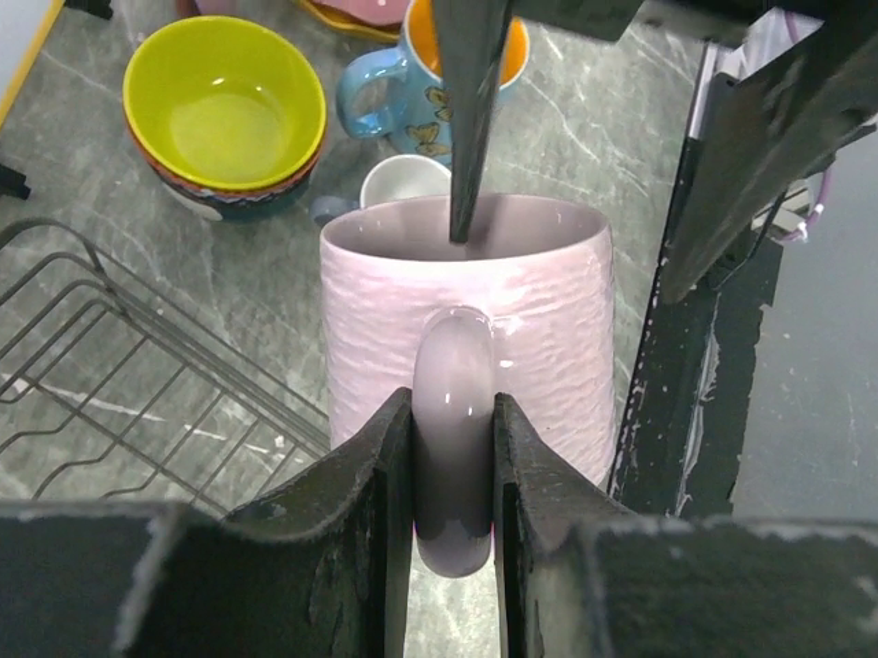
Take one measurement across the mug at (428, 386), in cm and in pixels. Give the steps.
True size ≈ 8.8 cm
Edge pixels: (328, 389), (612, 381)
Size in the image = √((612 − 328)² + (389 − 381)²) = 284 px
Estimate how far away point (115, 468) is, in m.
0.384
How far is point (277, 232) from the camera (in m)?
0.442
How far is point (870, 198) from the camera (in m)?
0.628
